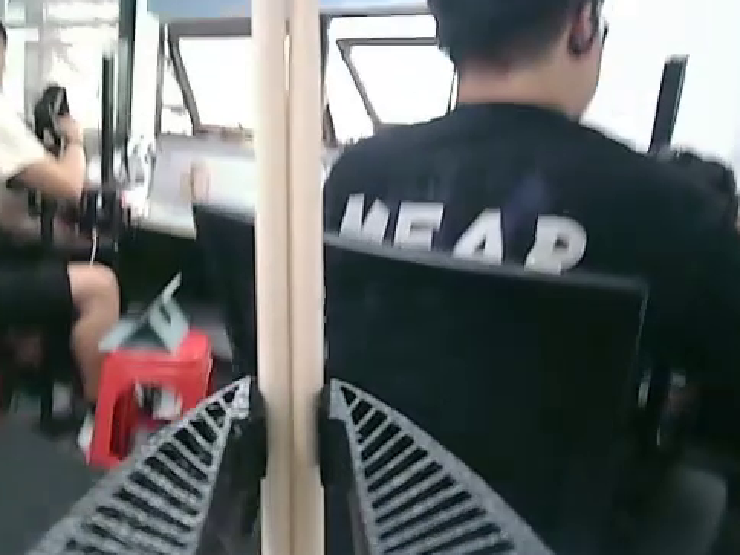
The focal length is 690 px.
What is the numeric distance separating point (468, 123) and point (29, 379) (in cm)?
159.4

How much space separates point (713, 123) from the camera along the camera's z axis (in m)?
1.861

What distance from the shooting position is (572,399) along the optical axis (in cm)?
52.6

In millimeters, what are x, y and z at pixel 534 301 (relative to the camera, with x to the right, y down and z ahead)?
(122, 18, 513)

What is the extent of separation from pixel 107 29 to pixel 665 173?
268.6 centimetres

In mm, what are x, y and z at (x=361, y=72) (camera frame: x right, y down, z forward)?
(-27, -642, 2172)

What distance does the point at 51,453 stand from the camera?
1.799 ft

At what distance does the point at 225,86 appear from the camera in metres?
2.231

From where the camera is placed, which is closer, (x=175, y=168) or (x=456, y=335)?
(x=456, y=335)

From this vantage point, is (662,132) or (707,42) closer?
(662,132)

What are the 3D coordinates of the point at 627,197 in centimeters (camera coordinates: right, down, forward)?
(21.3, -6.6, 57.6)

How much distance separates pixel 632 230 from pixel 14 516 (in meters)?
0.514

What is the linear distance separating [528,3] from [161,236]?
1601 mm

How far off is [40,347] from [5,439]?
1.378 meters

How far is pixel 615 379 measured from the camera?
510 millimetres

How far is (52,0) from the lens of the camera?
2704mm

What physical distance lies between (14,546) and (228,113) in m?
1.952

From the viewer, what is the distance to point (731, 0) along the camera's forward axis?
71.24 inches

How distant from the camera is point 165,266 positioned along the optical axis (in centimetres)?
205.1

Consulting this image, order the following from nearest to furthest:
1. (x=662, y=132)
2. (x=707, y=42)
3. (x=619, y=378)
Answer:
(x=619, y=378)
(x=662, y=132)
(x=707, y=42)

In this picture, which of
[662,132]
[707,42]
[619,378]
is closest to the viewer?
[619,378]

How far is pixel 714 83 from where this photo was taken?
1.851 metres

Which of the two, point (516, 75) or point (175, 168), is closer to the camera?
point (516, 75)
